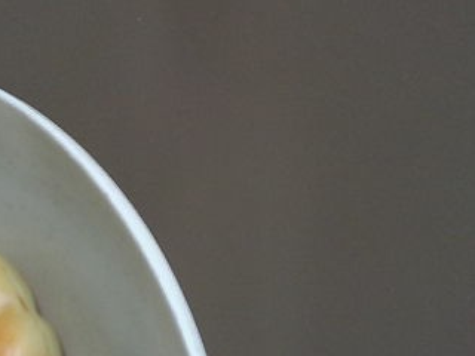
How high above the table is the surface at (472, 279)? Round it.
Around 0 cm.
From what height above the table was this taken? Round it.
Around 33 cm.
